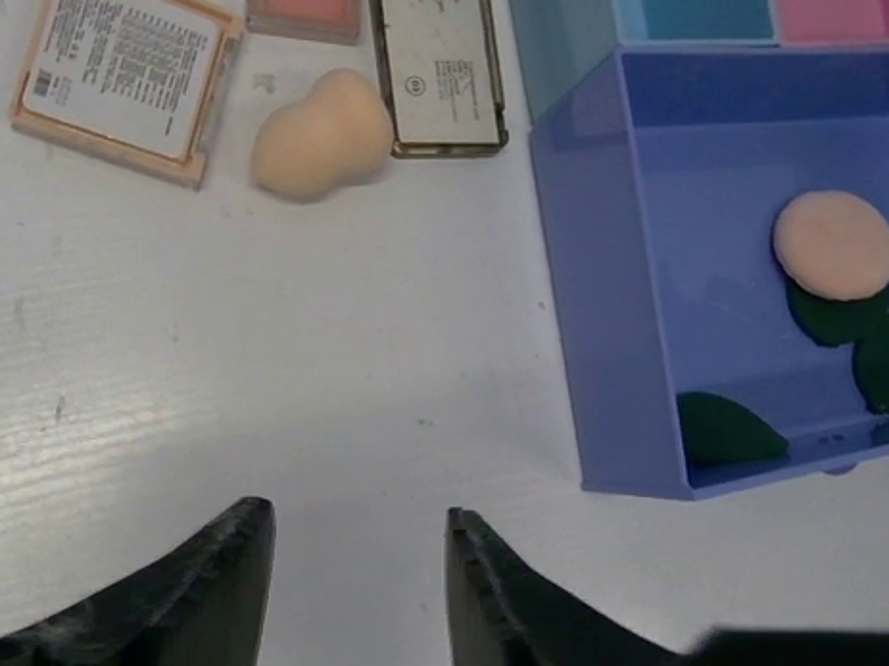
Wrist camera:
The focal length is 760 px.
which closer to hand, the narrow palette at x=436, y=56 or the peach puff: the narrow palette
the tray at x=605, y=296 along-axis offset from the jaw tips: 152 millimetres
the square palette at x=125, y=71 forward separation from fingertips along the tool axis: 199 millimetres
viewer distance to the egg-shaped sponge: 277 millimetres
